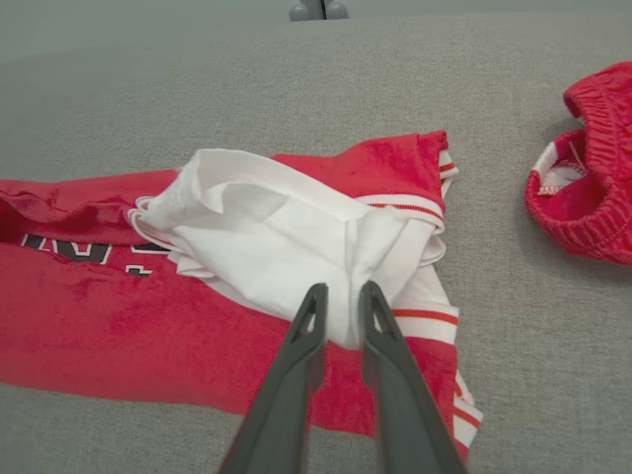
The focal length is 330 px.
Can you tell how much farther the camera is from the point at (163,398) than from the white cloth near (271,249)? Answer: 35 mm
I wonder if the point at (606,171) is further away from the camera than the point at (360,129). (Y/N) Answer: N
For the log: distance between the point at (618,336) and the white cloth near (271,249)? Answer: 161 mm
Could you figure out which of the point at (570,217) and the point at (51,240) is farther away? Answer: the point at (51,240)
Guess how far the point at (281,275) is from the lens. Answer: 127 mm
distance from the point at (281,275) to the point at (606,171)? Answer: 144 mm
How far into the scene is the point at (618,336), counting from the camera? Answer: 139 mm
